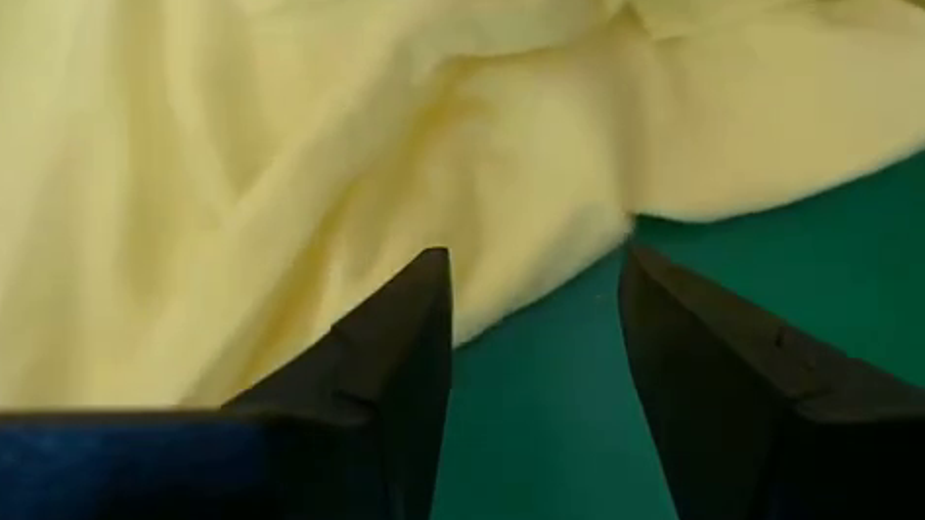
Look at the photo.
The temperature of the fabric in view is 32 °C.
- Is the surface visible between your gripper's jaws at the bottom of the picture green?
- Yes, the surface there is green.
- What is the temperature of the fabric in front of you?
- The fabric's temperature is 32 °C.
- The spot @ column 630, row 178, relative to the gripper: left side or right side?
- Right.
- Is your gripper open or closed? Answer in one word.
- Open
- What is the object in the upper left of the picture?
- It is a piece of soft yellow cloth.
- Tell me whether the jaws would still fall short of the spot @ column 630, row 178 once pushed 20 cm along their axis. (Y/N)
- N.
